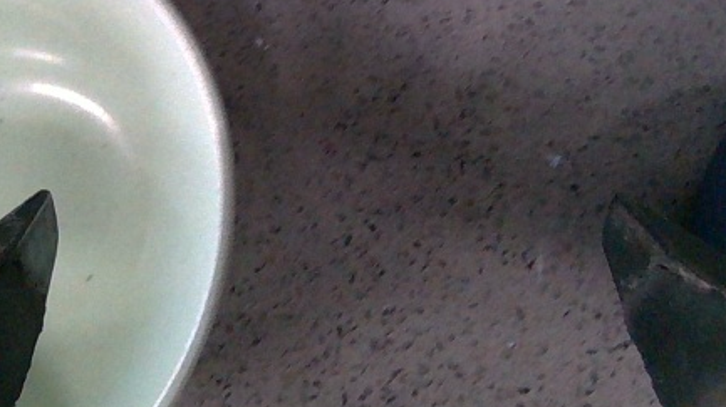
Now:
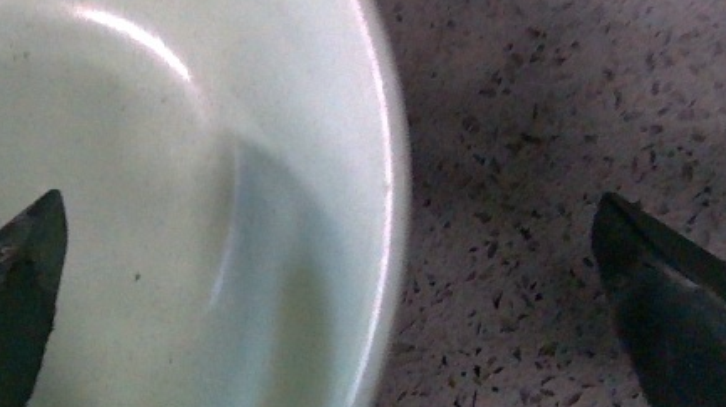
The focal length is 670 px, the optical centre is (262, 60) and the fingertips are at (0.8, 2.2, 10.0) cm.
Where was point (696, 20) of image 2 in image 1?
[491, 62]
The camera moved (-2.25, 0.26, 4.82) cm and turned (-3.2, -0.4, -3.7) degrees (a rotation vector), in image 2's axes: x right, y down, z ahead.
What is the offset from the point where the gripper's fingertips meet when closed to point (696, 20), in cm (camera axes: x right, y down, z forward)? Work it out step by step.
Same point in image 1: (491, 62)
Lens distortion: small
With the camera's turn undone = (491, 62) rotated by (3.2, 0.4, 3.7) degrees = (497, 40)
Shift in x = 497 - 696 = -199 px
Pixels from centre = 497 - 262 = 235 px
Depth = (focal length * move right - pixels from centre * move ahead) / shift = (670 * (-2.25) - 235 * 4.82) / (-199) = (-1507.5 - 1132.7) / (-199) = -2640.2 / (-199) = 13.3 cm
Right of the camera = (x - centre x) * depth / focal length = (696 - 262) * 13.3 / 670 = 8.6 cm
Down from the camera = (y - centre y) * depth / focal length = (20 - 60) * 13.3 / 670 = -0.8 cm
Offset = (right, down, depth) - fingertips = (8.6, -0.8, 13.3) - (0.8, 2.2, 10.0) = (7.8, -3.0, 3.3) cm
Between the fingers? no
